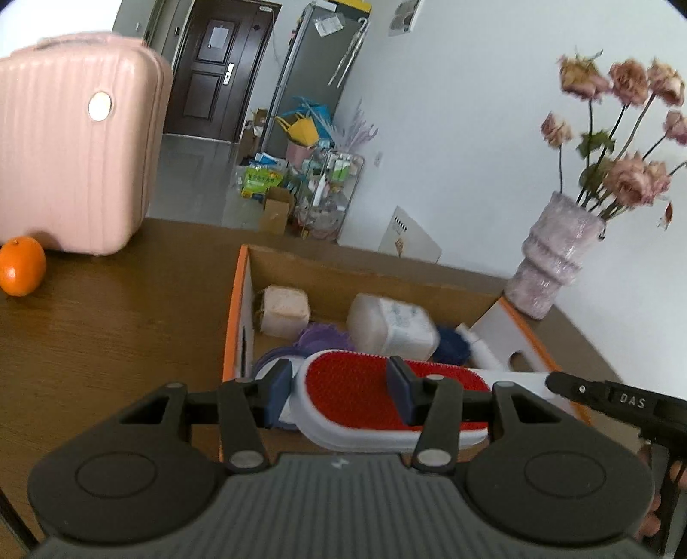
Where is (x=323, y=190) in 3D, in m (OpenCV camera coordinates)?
(-0.119, -0.608, 1.961)

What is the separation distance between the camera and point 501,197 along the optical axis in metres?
0.941

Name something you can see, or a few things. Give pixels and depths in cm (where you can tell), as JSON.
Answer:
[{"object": "white jug", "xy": [387, 323], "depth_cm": 30.8}, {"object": "pink suitcase", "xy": [73, 138]}, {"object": "orange", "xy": [22, 265]}, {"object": "brown table", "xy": [107, 323], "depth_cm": 23.8}, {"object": "open cardboard box", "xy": [241, 301], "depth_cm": 22.6}, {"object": "beige block", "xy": [286, 312], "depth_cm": 29.3}]

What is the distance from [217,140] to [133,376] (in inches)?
179.12

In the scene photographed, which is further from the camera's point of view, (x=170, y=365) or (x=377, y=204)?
(x=377, y=204)

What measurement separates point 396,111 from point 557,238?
1.445 metres

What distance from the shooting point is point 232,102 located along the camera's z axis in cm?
366.2

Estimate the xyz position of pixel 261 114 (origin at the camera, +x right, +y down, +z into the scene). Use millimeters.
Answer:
(-978, -2087, 3415)

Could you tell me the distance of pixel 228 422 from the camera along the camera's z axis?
0.239 ft

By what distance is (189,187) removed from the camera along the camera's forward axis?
2437mm

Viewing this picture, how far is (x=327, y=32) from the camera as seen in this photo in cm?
211.3

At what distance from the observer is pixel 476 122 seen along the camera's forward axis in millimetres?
1051

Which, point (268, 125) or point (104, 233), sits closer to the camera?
point (104, 233)

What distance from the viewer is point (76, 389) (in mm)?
174

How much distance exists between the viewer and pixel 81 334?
21.3 centimetres

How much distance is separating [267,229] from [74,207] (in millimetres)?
1798

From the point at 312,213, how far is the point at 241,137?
268.8cm

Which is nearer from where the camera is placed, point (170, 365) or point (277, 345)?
point (170, 365)
